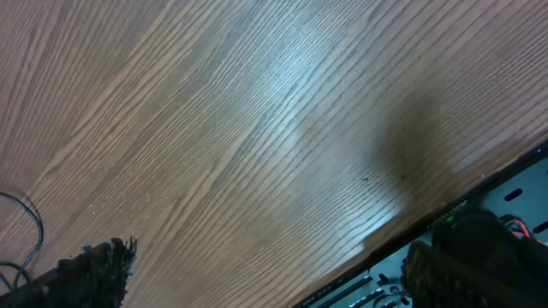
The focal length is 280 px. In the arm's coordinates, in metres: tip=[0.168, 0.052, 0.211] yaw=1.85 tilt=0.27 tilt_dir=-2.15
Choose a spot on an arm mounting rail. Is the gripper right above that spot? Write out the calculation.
Arm mounting rail: pixel (533, 190)
Going straight down, the gripper lands at: (308, 139)
Gap right in the image ≈ 0.208 m
Gap up in the image ≈ -0.035 m
Image right, in the arm's axes = (cos(yaw), sin(yaw)) = (cos(1.85), sin(1.85)) = (-0.276, 0.961)
Image up, in the arm's axes = (-sin(yaw), cos(yaw)) = (-0.961, -0.276)
Move = gap right × image right + gap up × image up = 0.208 × (-0.276, 0.961) + (-0.035) × (-0.961, -0.276) = (-0.024, 0.210) m
New position = tip + move = (0.168, 0.052) + (-0.024, 0.210) = (0.144, 0.262) m
Distance to move = √((-0.024)² + 0.210²) = 0.211 m
Lined up (within 0.02 m)? 0.211 ≥ 0.02, so no
